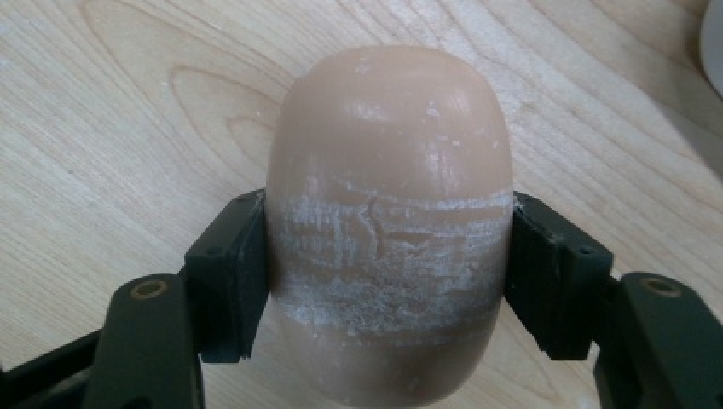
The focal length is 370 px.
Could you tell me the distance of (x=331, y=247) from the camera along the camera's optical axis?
0.075 m

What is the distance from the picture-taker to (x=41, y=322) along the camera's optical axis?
0.433 ft

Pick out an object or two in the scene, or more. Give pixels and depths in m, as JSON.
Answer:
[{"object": "tan oval soap bar", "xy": [387, 196], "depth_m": 0.071}, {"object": "wood table", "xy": [103, 128], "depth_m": 0.115}]

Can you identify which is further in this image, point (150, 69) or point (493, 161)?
point (150, 69)

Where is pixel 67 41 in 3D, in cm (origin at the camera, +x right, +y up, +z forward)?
(-8.6, 4.8, 10.9)

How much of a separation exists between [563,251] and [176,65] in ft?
0.373

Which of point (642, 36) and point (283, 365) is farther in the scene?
point (283, 365)

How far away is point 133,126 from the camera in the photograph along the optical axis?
115 millimetres

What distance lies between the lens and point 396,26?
10.7 centimetres

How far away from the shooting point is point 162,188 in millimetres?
119

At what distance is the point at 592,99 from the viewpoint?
112 mm

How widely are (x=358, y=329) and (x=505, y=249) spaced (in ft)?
0.122

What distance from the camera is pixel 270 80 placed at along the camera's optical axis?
0.364ft

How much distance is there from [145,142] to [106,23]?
3.5 cm

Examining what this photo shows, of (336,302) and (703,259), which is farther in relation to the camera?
(703,259)

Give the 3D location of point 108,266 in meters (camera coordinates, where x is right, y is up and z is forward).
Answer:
(-0.087, -0.021, 0.126)

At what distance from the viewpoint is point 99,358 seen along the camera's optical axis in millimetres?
52

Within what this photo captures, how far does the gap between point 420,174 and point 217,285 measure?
4.3 cm
